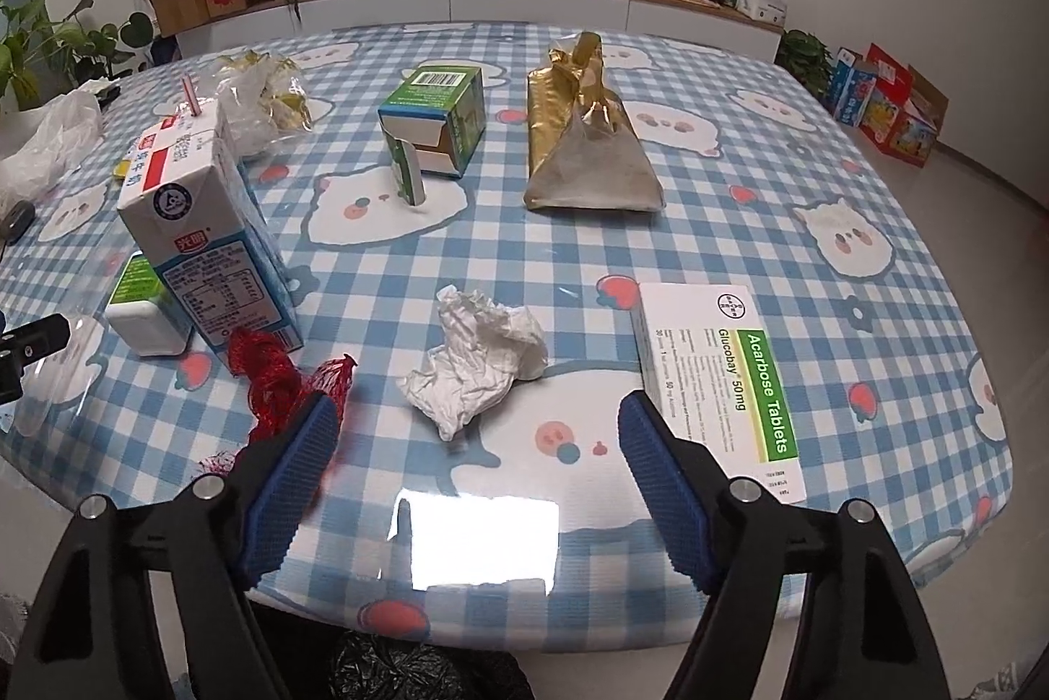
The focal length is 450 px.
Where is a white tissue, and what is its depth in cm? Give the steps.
Pixel: (493, 343)
Edge pixels: (438, 312), (501, 399)
Span in the image = sqrt((501 - 438)^2 + (399 - 312)^2) = 107 px
Real span: about 4.1 cm
Distance = focal length * real span / span in the image = 450 * 4.1 / 107 = 17.2 cm
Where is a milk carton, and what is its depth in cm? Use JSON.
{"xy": [188, 209], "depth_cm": 12.7}
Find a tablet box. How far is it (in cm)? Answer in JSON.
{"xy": [433, 112], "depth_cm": 25.1}
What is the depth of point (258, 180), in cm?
29.3
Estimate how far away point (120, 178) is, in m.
0.304
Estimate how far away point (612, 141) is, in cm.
20.9
